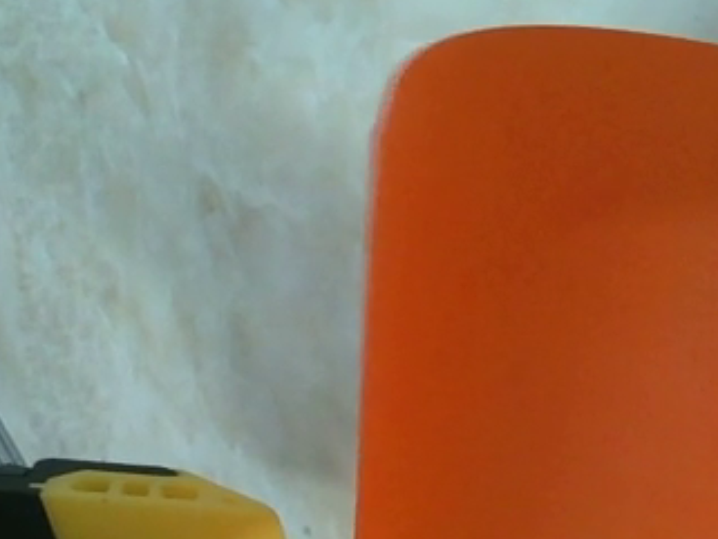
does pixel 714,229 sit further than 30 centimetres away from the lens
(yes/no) no
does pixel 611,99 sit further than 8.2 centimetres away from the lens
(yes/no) yes
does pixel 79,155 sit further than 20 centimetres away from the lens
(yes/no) yes
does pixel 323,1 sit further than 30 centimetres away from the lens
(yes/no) no
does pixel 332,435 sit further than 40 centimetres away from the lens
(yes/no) no
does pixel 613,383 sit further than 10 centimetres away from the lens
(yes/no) yes
